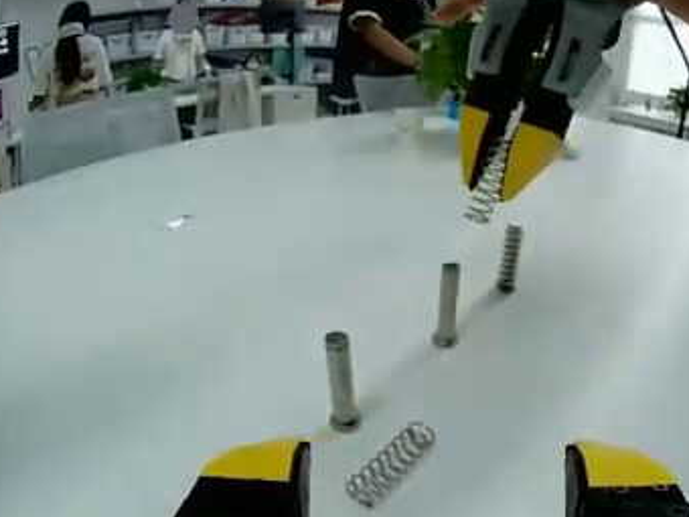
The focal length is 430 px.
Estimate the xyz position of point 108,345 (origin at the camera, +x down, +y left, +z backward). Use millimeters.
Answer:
(65, 184, -289)

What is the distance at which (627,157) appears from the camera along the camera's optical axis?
2.904 feet

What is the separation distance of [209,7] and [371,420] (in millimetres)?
5228

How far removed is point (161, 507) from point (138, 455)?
0.04 metres

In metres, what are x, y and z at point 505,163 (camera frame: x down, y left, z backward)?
(-0.053, -0.087, -0.220)

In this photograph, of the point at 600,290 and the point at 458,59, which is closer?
the point at 600,290

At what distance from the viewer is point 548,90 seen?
19.5 centimetres

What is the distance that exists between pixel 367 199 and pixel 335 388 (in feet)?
1.28

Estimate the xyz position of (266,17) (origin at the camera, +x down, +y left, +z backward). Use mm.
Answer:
(-2349, 900, -3775)

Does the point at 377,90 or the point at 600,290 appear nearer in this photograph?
the point at 600,290

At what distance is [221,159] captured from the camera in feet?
2.79

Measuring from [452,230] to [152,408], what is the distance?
353 mm

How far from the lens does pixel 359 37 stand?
4.459 ft

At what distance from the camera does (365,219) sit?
50.1 centimetres

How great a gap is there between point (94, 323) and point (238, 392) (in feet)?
0.54

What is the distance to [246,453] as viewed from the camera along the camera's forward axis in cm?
9.8

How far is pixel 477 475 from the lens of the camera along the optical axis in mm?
182

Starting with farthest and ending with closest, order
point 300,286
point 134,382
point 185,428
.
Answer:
point 300,286
point 134,382
point 185,428

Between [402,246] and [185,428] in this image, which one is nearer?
[185,428]

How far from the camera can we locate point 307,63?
411.5cm

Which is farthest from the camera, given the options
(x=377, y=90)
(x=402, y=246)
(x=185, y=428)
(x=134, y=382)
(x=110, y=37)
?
(x=110, y=37)

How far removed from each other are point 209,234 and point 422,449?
36.1 cm

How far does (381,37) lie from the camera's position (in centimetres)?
130.0
